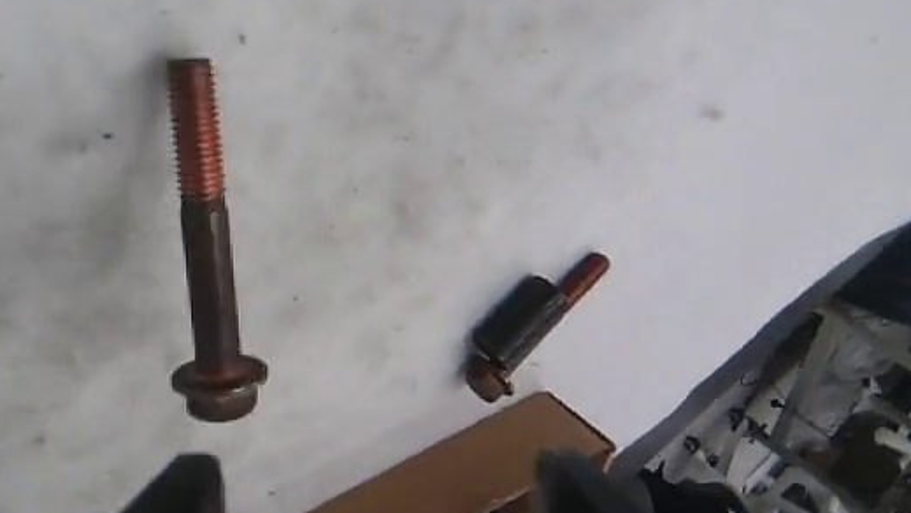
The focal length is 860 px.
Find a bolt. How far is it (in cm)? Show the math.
Pixel: (220, 383)
Endpoints: (216, 104), (219, 420)
Span in pixels = √((219 - 216)² + (420 - 104)²) = 316 px
True span ≈ 6.4 cm
Distance from the camera = focal length · true span / span in pixels = 860 · 6.4 / 316 = 17.4 cm
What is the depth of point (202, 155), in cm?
16.9
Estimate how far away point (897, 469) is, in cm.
365.1
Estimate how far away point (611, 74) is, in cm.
28.0
